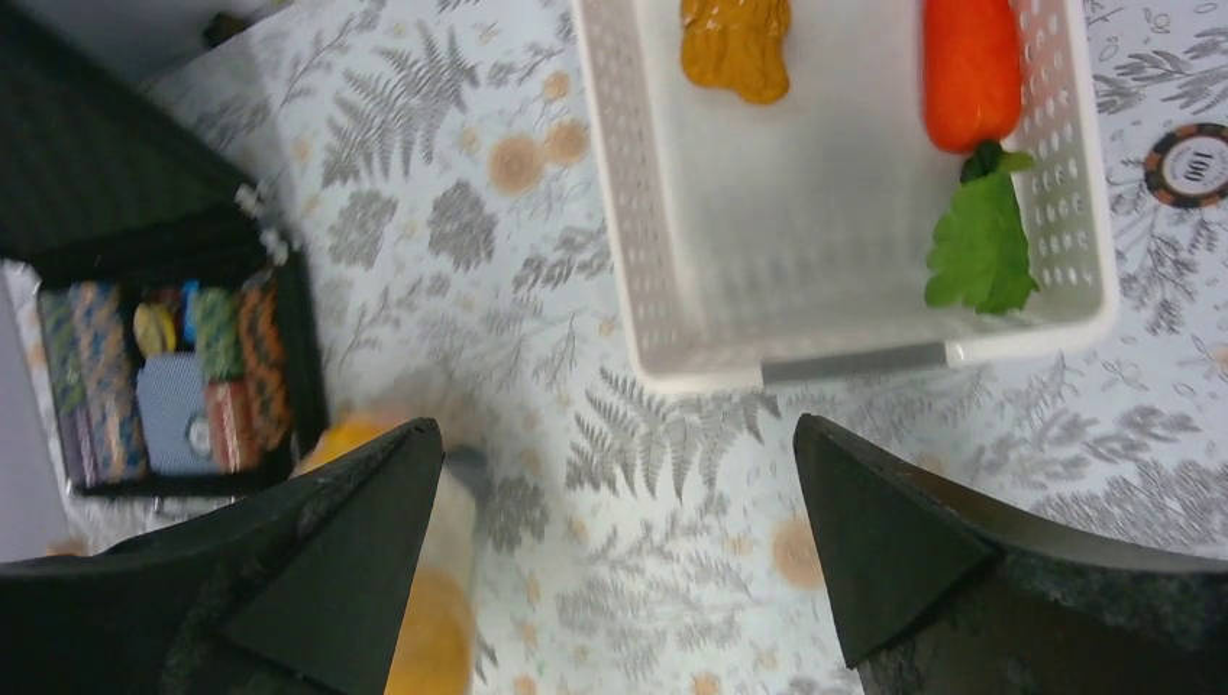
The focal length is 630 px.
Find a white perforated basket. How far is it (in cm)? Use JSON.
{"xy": [778, 201], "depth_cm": 36.5}
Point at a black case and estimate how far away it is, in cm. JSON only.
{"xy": [120, 210], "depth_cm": 48.0}
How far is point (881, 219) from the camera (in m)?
0.347
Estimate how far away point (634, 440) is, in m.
0.413
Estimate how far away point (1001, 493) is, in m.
0.341
